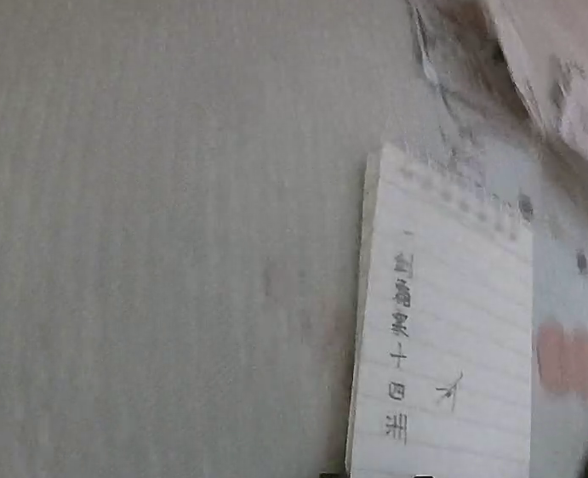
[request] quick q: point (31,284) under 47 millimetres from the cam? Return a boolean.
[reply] False
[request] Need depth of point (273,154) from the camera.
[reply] About 147 millimetres
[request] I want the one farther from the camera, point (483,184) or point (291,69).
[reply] Point (483,184)
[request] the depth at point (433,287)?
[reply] About 155 millimetres
